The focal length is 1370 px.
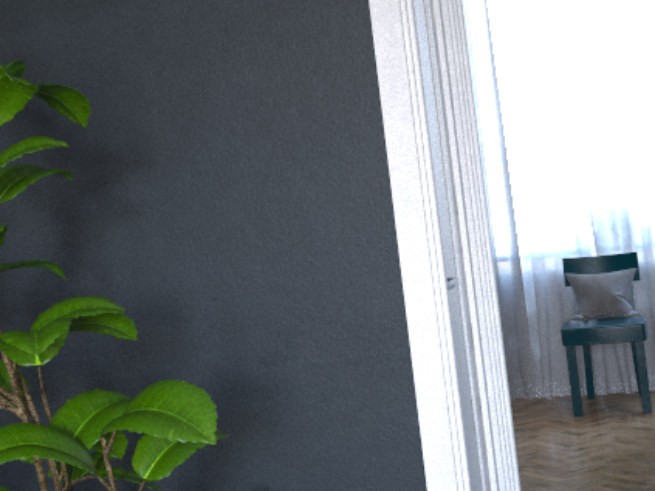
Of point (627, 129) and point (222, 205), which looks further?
point (627, 129)

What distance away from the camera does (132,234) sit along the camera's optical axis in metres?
3.78

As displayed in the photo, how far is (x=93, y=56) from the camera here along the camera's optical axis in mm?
3765

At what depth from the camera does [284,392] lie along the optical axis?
12.2 feet

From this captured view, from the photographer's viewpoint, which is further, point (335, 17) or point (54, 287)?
point (54, 287)

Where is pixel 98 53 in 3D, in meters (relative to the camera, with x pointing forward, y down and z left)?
(3.76, -0.53, 0.64)

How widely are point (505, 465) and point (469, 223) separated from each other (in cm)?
78

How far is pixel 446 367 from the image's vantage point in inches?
141

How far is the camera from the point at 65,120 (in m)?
3.80

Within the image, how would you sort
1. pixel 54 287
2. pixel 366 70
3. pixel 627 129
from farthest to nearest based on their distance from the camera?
pixel 627 129 > pixel 54 287 > pixel 366 70

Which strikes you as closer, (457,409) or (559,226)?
(457,409)

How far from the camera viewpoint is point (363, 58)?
359 centimetres

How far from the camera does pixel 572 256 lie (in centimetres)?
802

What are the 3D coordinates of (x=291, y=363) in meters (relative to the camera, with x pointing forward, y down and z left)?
(3.70, 0.31, 0.10)

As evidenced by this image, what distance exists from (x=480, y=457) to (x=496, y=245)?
3.89m

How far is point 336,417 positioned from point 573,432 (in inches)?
143

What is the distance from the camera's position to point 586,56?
7.91 meters

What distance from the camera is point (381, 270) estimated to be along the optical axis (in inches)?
143

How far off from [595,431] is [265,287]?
12.4 feet

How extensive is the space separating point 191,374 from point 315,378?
1.15 feet

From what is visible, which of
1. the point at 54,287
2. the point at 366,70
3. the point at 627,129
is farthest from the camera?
the point at 627,129

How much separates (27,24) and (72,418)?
149 cm

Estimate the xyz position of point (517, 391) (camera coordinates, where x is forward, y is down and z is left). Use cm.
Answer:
(820, 84, -110)
